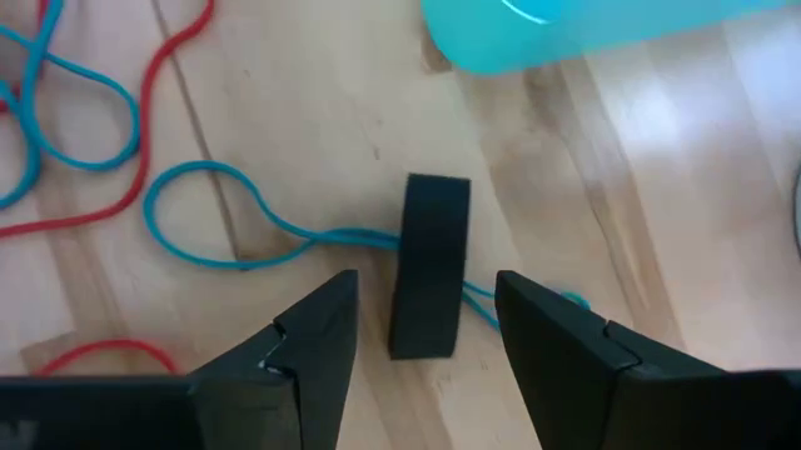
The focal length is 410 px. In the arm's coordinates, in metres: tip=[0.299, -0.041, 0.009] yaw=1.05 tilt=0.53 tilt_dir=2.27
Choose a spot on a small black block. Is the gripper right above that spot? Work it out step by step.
Small black block: at (427, 299)
Spot straight below the gripper: (425, 290)
Error right in the picture ≈ 0.000 m
Error up in the picture ≈ -0.002 m
Picture right, in the arm's axes = (cos(yaw), sin(yaw)) = (cos(1.05), sin(1.05)) = (0.498, 0.867)
Picture up, in the arm's axes = (-sin(yaw), cos(yaw)) = (-0.867, 0.498)
Move = error right * picture right + error up * picture up = 0.000 * (0.498, 0.867) + (-0.002) * (-0.867, 0.498) = (0.002, -0.001) m
New position = tip + move = (0.299, -0.041) + (0.002, -0.001) = (0.301, -0.042) m
Length of the move = sqrt(0.002^2 + (-0.001)^2) = 0.002 m
Lined up (within 0.02 m)? 0.002 < 0.02, so yes
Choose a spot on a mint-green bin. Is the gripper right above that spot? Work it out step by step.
Mint-green bin: at (496, 36)
Spot straight below the gripper: (425, 290)
Error right in the picture ≈ 0.016 m
Error up in the picture ≈ 0.071 m
Picture right, in the arm's axes = (cos(yaw), sin(yaw)) = (cos(1.05), sin(1.05)) = (0.498, 0.867)
Picture up, in the arm's axes = (-sin(yaw), cos(yaw)) = (-0.867, 0.498)
Move = error right * picture right + error up * picture up = 0.016 * (0.498, 0.867) + 0.071 * (-0.867, 0.498) = (-0.054, 0.049) m
New position = tip + move = (0.299, -0.041) + (-0.054, 0.049) = (0.245, 0.008) m
Length of the move = sqrt((-0.054)^2 + 0.049^2) = 0.073 m
Lined up (within 0.02 m)? 0.073 >= 0.02, so no
